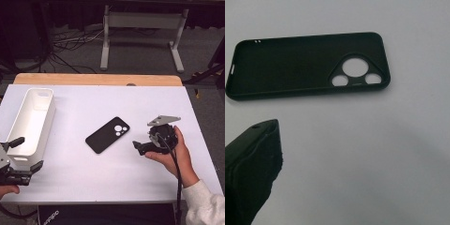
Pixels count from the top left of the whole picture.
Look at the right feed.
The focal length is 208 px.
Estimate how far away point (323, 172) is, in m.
0.176
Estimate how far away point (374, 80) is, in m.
0.220
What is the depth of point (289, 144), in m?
0.187
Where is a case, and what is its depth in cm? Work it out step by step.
Position in the image: (293, 64)
Edges: (229, 71), (386, 60)
Size in the image = sqrt((386 - 229)^2 + (71 - 60)^2) = 157 px
Actual size ≈ 17.0 cm
Depth = focal length * actual size / size in the image = 208 * 17.0 / 157 = 22.5 cm
